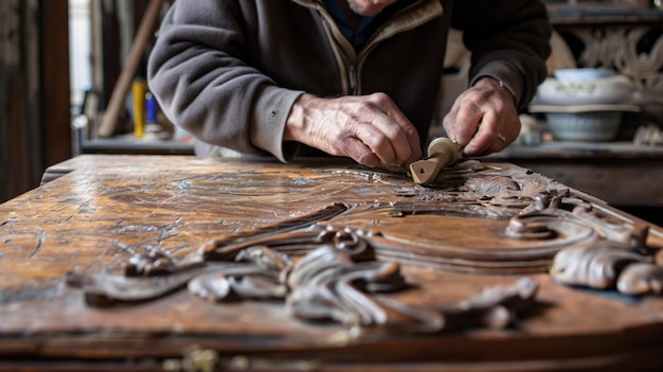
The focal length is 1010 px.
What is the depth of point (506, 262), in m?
0.87
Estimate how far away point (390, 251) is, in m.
0.89
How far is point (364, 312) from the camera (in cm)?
77.6
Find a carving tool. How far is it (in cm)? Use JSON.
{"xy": [435, 160], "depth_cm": 120.8}
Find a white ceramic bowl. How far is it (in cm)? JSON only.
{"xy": [585, 91], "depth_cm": 218.9}
